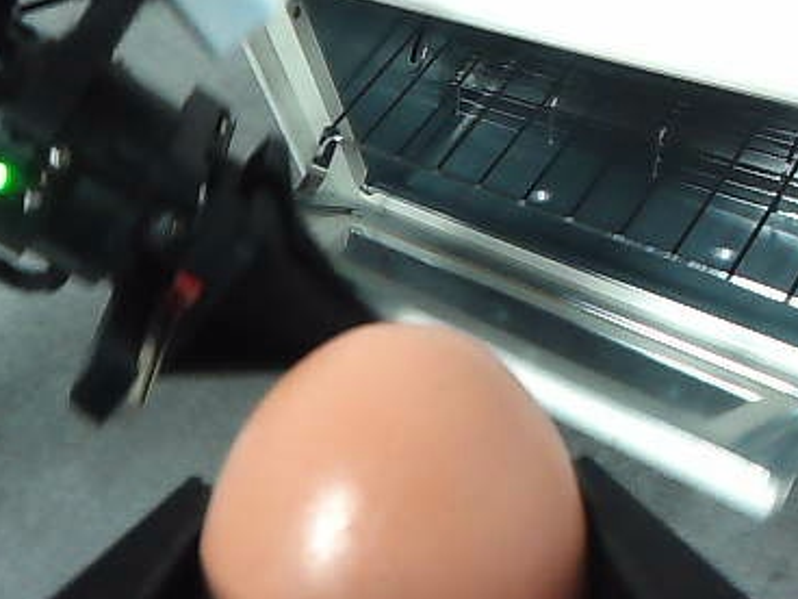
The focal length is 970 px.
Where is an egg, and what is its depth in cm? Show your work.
Location: (395, 534)
Opposite edges: (200, 556), (584, 556)
Size in pixels = 584 − 200 = 384 px
True size ≈ 3.8 cm
Depth = focal length × true size / size in pixels = 970 × 3.8 / 384 = 9.6 cm
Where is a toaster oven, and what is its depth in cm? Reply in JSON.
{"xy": [660, 61], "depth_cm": 31.4}
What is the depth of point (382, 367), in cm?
10.1
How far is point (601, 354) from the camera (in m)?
0.476
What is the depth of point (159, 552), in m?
0.098
